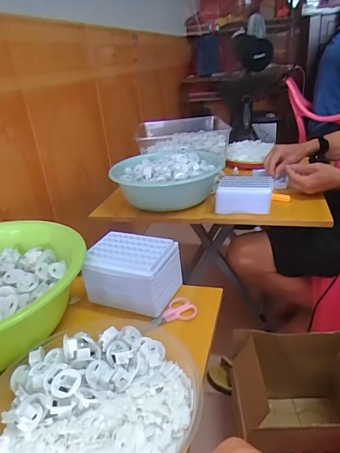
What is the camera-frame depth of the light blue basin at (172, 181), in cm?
94.3
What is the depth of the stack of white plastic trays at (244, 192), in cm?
85.9
